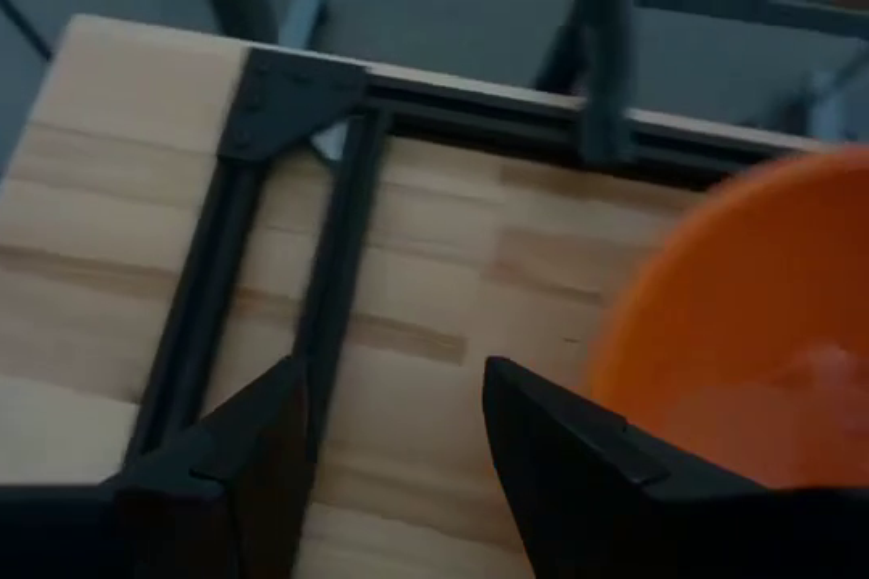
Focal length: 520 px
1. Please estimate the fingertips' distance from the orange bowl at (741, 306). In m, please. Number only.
0.153
